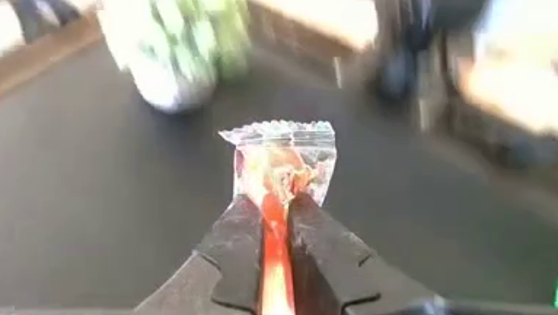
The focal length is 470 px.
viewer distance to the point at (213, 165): 0.479 m.
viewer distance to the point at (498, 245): 0.478 m.
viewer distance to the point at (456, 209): 0.497 m.
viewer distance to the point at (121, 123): 0.493 m.
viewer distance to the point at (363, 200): 0.483 m.
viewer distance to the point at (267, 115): 0.537 m.
